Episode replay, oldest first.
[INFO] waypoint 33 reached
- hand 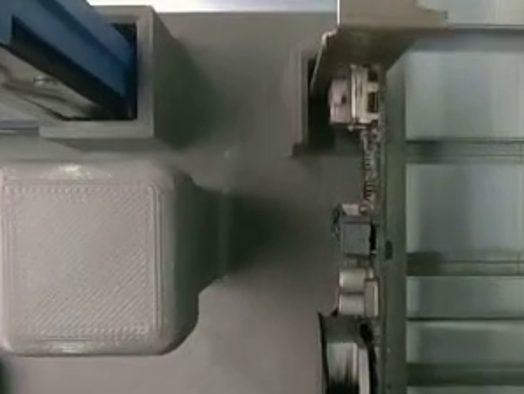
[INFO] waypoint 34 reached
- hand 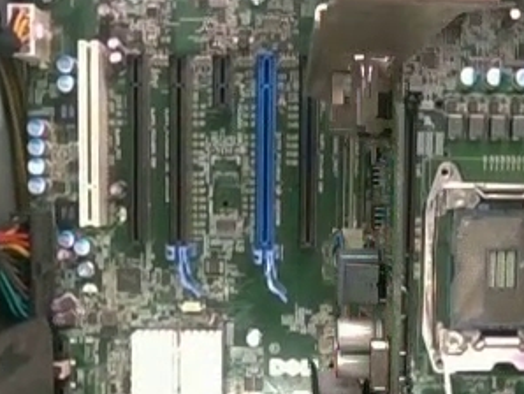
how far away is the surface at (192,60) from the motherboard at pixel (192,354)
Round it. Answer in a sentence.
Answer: The vector from the motherboard at pixel (192,354) to the surface at (192,60) has a length of 0.14 m.
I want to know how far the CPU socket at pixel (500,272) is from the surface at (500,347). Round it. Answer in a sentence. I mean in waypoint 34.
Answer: The CPU socket at pixel (500,272) and the surface at (500,347) sit about 0.04 m from each other.
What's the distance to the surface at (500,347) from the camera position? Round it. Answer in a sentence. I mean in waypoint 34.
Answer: The surface at (500,347) appears at a camera distance of 0.32 m.
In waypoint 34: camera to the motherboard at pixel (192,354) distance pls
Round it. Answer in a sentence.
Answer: Along the camera's viewing axis, the motherboard at pixel (192,354) is 0.34 m out.
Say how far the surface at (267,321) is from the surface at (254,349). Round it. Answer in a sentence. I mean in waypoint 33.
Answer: From the surface at (267,321) to the surface at (254,349) it is 0.01 m.
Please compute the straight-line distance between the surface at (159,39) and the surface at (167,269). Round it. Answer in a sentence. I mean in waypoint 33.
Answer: As the crow flies, the surface at (159,39) to the surface at (167,269) is 0.12 m.
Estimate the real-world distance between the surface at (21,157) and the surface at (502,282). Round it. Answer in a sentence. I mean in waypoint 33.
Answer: The surface at (21,157) and the surface at (502,282) sit about 0.17 m from each other.
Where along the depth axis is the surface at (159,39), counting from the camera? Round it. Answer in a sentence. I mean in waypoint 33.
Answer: From the lens, the surface at (159,39) is about 0.21 m away.
